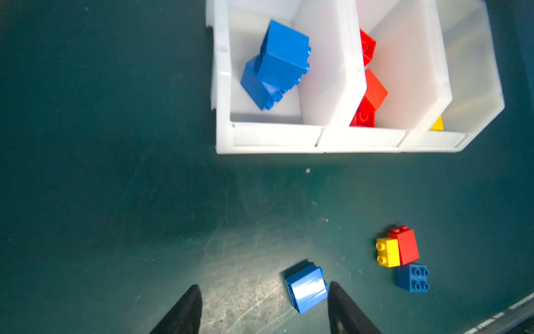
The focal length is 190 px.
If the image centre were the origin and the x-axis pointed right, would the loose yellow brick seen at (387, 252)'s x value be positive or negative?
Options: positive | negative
positive
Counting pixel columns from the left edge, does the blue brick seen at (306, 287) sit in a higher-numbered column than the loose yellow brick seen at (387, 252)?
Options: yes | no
no
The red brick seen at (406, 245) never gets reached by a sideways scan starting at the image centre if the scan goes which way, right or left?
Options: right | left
left
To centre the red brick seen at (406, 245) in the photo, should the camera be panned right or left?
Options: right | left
right
